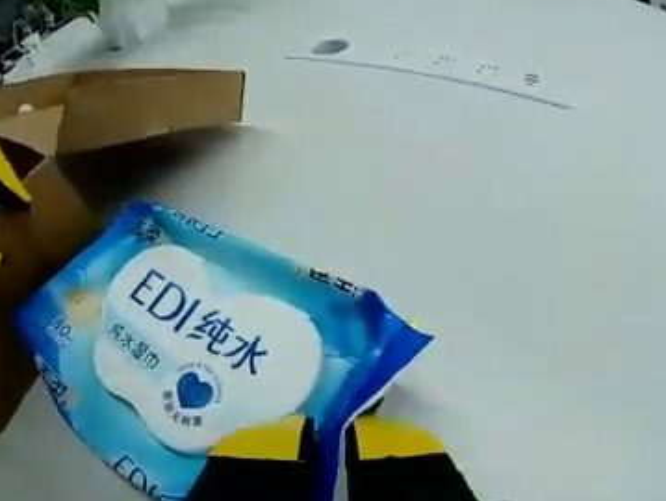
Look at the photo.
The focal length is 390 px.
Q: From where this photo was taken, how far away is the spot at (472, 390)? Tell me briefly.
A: About 15.1 centimeters from the camera.
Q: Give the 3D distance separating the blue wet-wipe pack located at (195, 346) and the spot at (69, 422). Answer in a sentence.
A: I'd say 7.6 centimeters.
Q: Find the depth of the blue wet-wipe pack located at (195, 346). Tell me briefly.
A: Looks like 14.3 centimeters.
